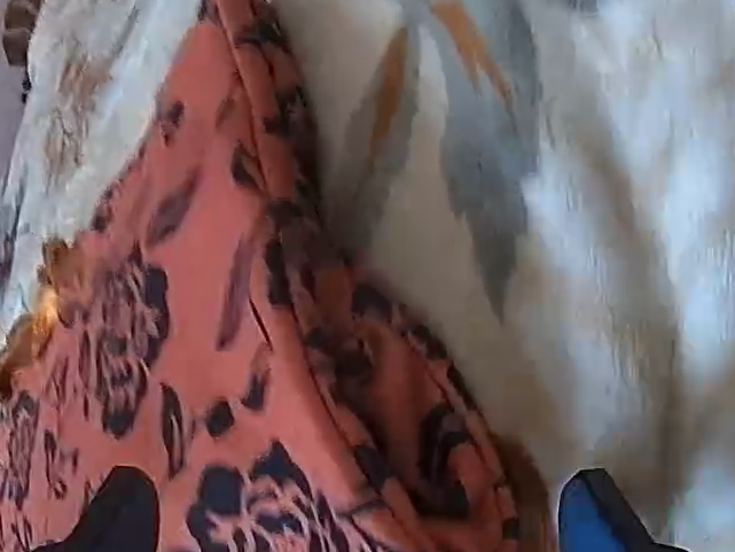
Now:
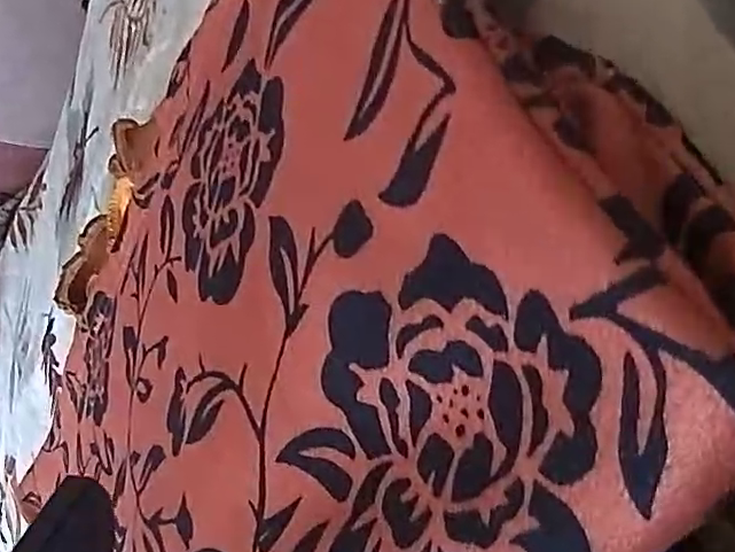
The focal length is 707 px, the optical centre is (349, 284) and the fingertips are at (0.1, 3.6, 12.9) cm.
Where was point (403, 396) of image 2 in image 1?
[249, 539]
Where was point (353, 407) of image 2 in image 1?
[206, 542]
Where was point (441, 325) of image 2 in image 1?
[276, 497]
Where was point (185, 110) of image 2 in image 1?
[104, 253]
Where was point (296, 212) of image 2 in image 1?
[182, 388]
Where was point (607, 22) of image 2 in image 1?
[415, 267]
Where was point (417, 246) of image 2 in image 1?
[263, 442]
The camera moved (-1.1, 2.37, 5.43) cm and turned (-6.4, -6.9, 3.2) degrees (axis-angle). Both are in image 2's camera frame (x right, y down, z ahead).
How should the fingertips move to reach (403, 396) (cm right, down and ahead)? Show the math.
Same point in image 1: (249, 539)
Lens distortion: too large to triangulate
Depth ≈ 12.3 cm
Right of the camera = (x - centre x) × depth / focal length = (403 - 349) × 12.3 / 707 = 0.9 cm
Down from the camera = (y - centre y) × depth / focal length = (396 - 284) × 12.3 / 707 = 1.9 cm
Offset = (right, down, depth) - fingertips = (0.9, 1.9, 12.3) - (0.1, 3.6, 12.9) = (0.8, -1.7, -0.6) cm
Between the fingers? maybe
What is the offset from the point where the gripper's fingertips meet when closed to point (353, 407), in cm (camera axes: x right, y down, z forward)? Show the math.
Same point in image 1: (206, 542)
Lens distortion: too large to triangulate
Depth ≈ 13.5 cm
Right of the camera = (x - centre x) × depth / focal length = (353 - 349) × 13.5 / 707 = 0.1 cm
Down from the camera = (y - centre y) × depth / focal length = (407 - 284) × 13.5 / 707 = 2.3 cm
Offset = (right, down, depth) - fingertips = (0.1, 2.3, 13.5) - (0.1, 3.6, 12.9) = (0.0, -1.3, 0.6) cm
Between the fingers? maybe
